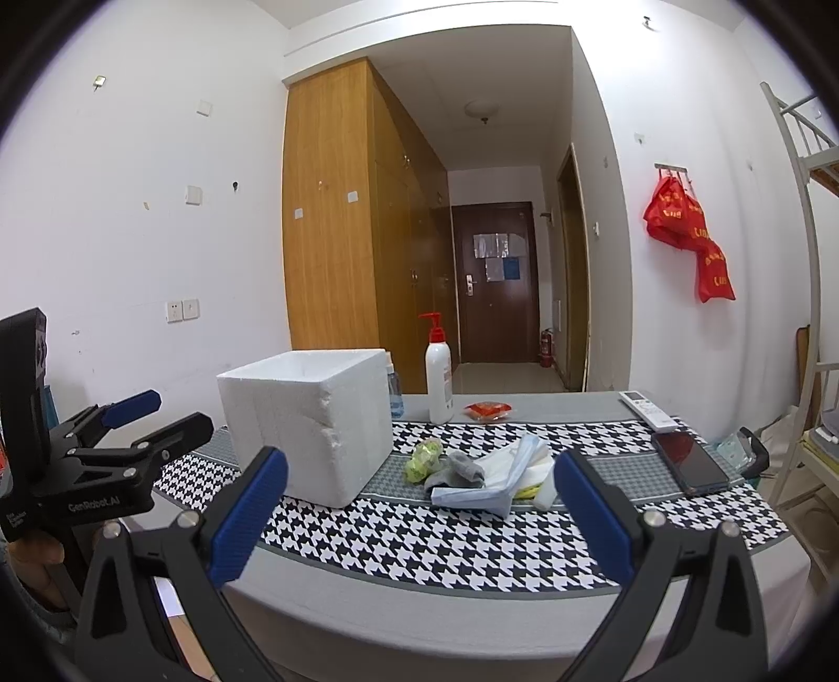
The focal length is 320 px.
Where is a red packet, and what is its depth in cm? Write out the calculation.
Location: (487, 409)
Opposite edges: (465, 412), (509, 412)
Size in pixels = 509 - 465 = 44 px
True size ≈ 8.4 cm
Depth = focal length × true size / size in pixels = 320 × 8.4 / 44 = 61.1 cm
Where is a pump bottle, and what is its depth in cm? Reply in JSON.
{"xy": [439, 380], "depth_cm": 56.3}
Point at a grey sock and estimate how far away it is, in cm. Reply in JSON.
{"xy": [460, 470], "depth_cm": 33.9}
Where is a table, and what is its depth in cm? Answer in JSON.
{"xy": [446, 614], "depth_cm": 19.5}
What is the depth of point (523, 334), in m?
3.937
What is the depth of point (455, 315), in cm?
403.7
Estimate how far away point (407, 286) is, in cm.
215.9
